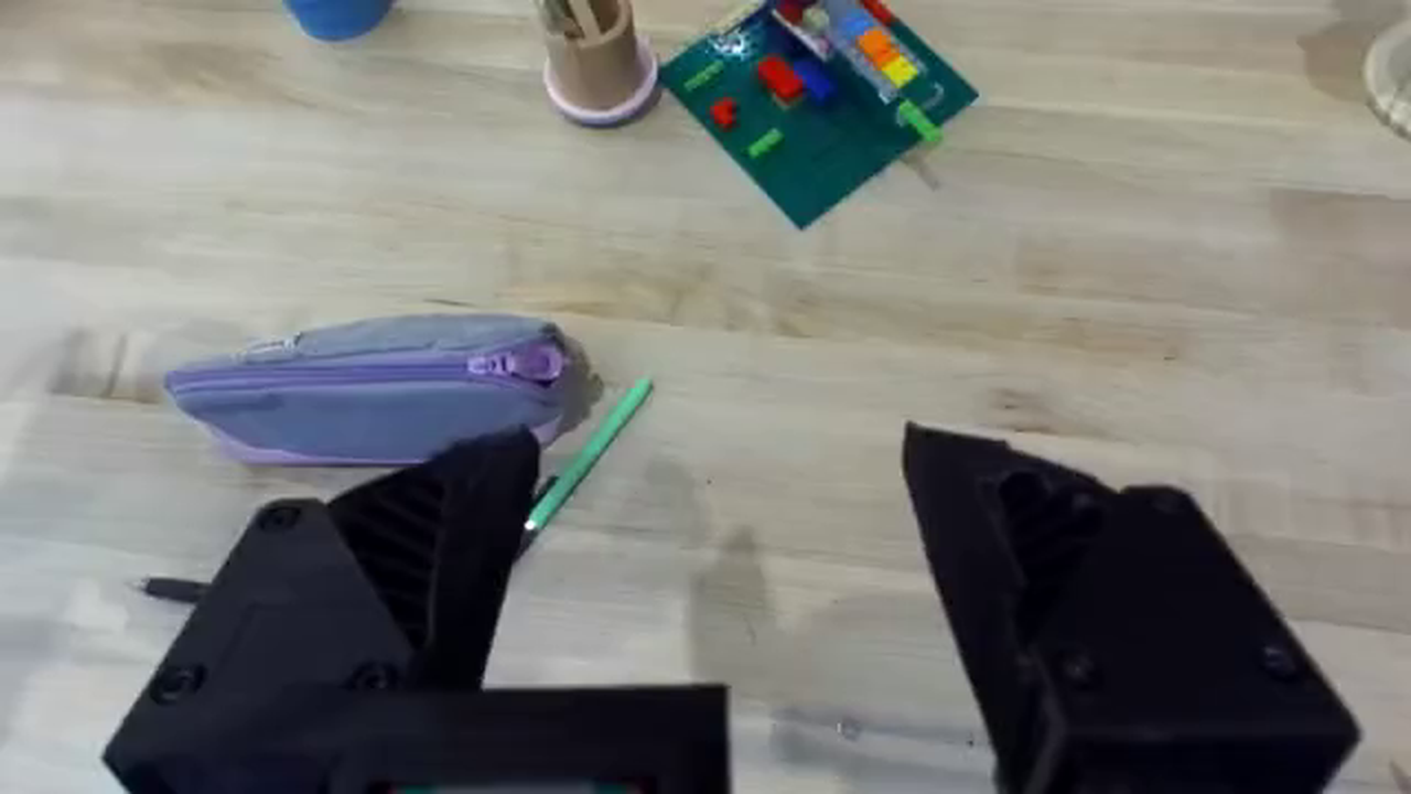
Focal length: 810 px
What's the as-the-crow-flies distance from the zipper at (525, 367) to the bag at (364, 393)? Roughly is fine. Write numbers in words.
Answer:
eighty-nine millimetres
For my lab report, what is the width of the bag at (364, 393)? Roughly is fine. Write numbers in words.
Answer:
eighty-five millimetres
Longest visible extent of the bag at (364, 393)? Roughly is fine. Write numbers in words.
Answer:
two hundred twenty-five millimetres
